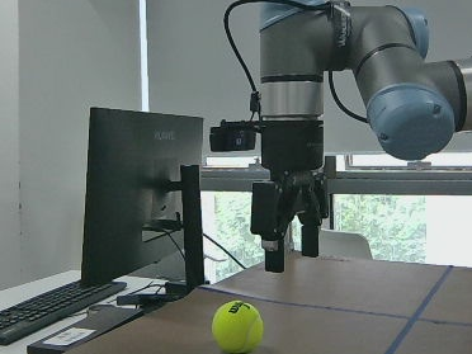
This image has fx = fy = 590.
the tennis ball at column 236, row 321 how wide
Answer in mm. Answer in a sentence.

A gripper closing on the tennis ball at column 236, row 321 needs an opening of about 67 mm.

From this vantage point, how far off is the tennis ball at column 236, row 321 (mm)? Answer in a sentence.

The tennis ball at column 236, row 321 sits 766 mm from the camera.

